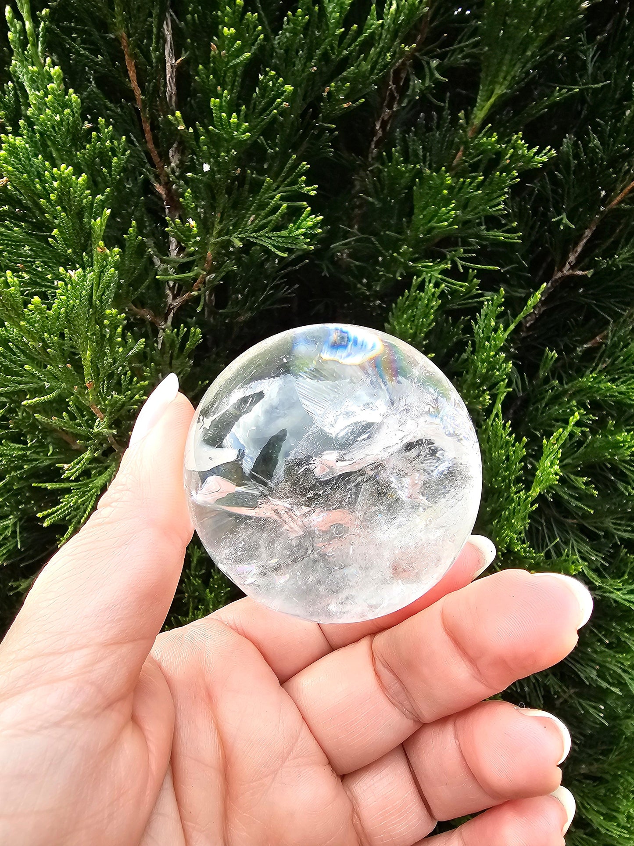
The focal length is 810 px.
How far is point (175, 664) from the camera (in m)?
0.182
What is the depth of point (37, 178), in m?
0.162
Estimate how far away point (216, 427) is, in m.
0.156
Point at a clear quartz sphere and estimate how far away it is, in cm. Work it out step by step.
Pixel: (332, 473)
Endpoints: (243, 354), (424, 592)
Span in pixels = sqrt((424 - 243)**2 + (592 - 354)**2) = 299 px
True span ~ 5.8 cm
Depth = focal length * true span / span in pixels = 810 * 5.8 / 299 = 15.7 cm
